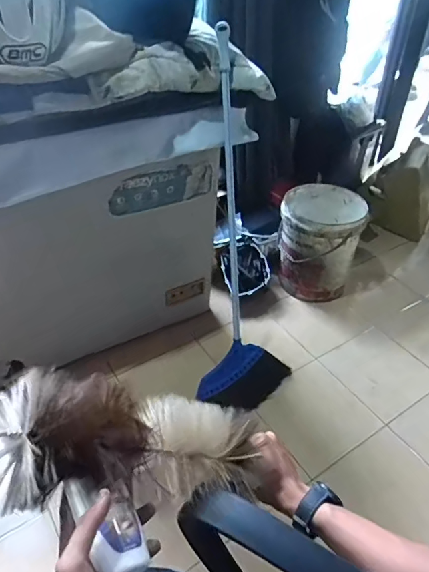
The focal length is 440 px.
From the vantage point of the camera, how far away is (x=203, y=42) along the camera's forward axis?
1068 millimetres

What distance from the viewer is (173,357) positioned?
161.9 centimetres

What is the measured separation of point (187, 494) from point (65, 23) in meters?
0.935

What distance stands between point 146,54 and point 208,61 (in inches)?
6.37

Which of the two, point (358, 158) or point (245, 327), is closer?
point (245, 327)

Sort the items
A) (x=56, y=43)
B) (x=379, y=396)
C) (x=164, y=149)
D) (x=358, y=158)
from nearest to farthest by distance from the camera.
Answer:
(x=56, y=43) < (x=164, y=149) < (x=379, y=396) < (x=358, y=158)

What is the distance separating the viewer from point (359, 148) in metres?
2.363

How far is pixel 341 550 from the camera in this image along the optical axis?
1.762ft

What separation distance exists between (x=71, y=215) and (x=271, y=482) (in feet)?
3.386

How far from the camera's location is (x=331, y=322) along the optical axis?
1756 mm

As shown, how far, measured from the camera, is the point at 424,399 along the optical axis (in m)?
1.428

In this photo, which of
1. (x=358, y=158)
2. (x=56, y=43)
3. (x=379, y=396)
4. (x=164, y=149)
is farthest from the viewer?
(x=358, y=158)

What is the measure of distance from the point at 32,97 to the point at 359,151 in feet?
6.357

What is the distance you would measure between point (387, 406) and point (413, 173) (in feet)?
4.297

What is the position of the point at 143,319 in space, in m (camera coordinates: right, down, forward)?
(-0.245, 0.115, 1.545)

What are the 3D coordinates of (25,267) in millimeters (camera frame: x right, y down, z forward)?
(-589, -59, 1385)

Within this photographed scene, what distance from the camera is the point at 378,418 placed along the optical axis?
139.7cm

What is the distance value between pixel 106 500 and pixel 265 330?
1340 mm

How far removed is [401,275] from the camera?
2.116 meters

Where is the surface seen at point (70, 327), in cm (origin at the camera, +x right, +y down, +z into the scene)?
(-47.3, 13.5, 147.0)

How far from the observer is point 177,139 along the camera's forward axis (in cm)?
113.1
